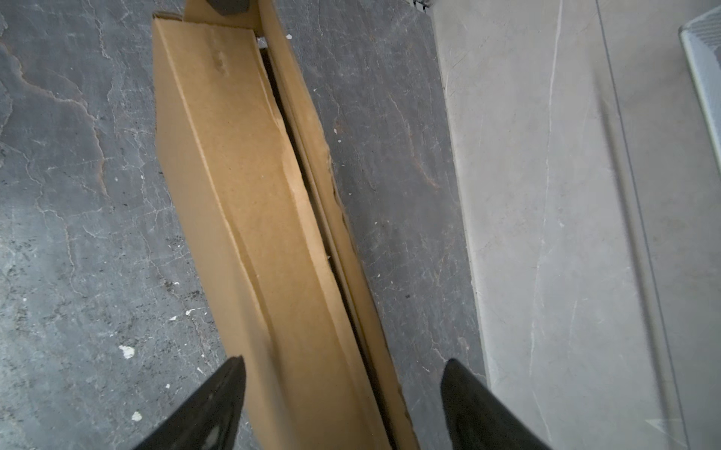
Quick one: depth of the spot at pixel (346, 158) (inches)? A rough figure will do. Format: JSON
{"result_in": 14}
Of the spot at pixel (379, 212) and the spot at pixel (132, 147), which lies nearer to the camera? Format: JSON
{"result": "spot at pixel (132, 147)"}
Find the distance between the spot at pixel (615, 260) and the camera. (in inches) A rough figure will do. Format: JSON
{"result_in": 14}
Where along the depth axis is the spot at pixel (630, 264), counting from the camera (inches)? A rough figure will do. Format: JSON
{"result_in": 13}
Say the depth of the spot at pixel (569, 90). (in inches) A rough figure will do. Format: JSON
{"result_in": 15}
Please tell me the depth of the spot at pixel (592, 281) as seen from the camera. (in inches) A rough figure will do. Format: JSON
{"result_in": 15}
